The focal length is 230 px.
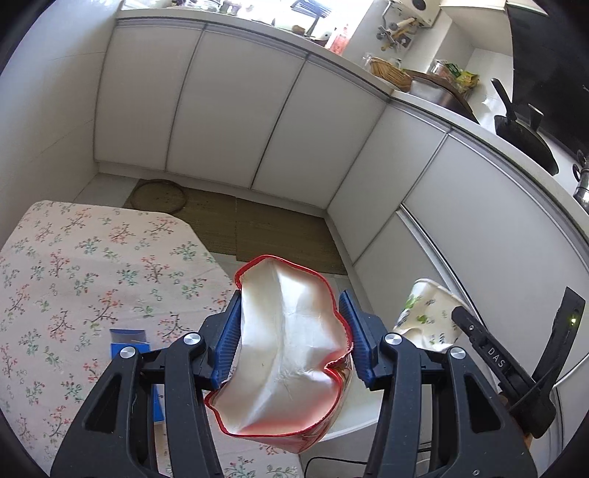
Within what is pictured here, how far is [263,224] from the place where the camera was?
3.329 feet

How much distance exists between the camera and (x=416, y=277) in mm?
610

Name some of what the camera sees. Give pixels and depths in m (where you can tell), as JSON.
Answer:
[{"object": "open snack bag", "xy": [291, 360], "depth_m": 0.084}, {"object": "blue box", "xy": [129, 342]}, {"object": "flowered tablecloth", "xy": [73, 275]}, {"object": "cup", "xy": [427, 320], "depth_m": 0.200}]

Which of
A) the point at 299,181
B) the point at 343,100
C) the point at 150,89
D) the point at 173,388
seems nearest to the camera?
the point at 173,388

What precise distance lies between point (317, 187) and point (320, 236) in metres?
0.25

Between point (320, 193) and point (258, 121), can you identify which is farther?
point (320, 193)

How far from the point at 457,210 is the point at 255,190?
2.739 feet

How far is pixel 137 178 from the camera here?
2.822ft

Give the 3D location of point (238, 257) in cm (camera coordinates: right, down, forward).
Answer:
(-20.5, 6.2, 81.4)

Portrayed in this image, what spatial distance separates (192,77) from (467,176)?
0.97 meters

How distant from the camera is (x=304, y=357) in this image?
0.282ft

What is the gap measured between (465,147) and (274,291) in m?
0.70

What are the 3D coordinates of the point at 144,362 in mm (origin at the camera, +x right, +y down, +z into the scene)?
(-56, 46, 62)

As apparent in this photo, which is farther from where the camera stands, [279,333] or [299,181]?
[299,181]

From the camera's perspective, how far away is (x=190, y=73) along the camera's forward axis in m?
0.60

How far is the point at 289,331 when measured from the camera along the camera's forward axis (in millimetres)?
94

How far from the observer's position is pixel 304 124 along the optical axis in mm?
848

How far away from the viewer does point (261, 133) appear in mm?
841
